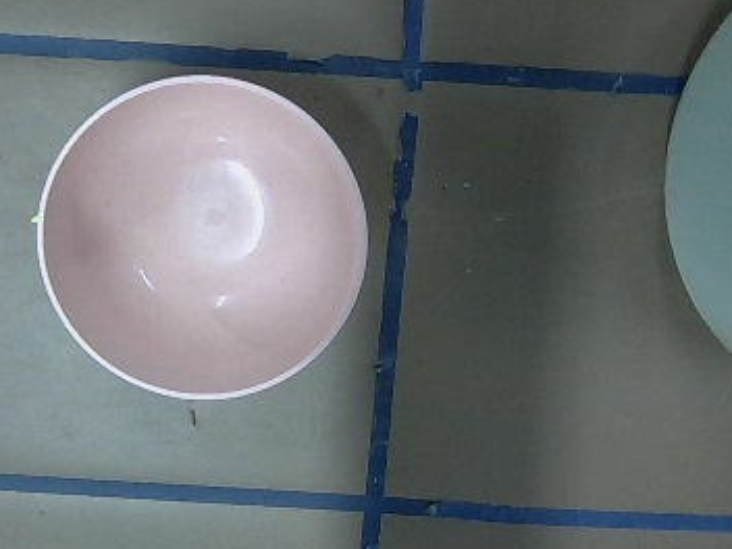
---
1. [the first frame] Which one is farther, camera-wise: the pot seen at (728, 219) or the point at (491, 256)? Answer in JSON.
{"answer": "point at (491, 256)"}
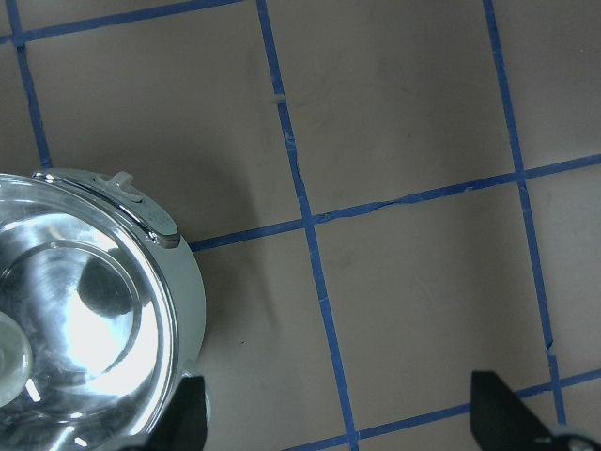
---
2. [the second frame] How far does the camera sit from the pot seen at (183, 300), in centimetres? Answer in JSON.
{"answer_cm": 35.5}
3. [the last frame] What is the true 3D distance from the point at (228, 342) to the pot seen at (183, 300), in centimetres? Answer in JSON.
{"answer_cm": 11.9}
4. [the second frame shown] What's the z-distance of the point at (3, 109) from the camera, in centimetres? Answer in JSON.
{"answer_cm": 42.9}
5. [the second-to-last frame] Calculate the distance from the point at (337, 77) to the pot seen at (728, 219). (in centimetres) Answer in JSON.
{"answer_cm": 19.4}
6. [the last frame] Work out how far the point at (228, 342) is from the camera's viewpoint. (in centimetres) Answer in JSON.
{"answer_cm": 45.5}
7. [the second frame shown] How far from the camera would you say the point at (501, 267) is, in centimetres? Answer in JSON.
{"answer_cm": 47.5}
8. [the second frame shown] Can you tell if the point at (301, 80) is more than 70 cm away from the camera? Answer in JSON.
{"answer": false}
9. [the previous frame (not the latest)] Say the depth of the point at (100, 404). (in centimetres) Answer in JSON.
{"answer_cm": 51.4}
